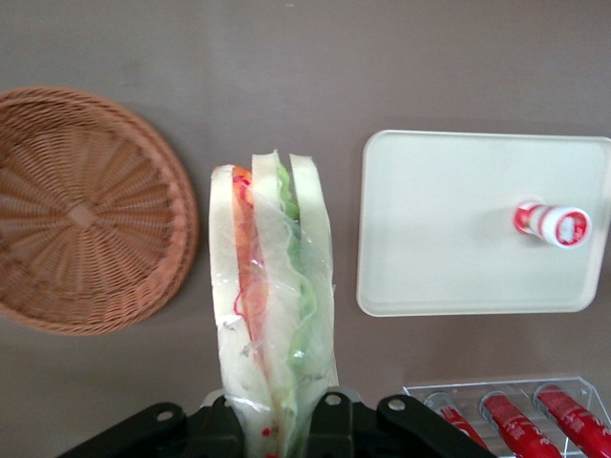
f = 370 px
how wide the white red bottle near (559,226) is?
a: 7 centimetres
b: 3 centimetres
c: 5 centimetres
c
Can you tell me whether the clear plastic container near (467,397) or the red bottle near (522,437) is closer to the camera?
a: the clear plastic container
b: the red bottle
b
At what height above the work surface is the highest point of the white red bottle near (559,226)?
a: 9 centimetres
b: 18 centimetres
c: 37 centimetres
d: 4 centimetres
a
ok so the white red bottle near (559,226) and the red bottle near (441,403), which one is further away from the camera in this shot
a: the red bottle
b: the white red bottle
a
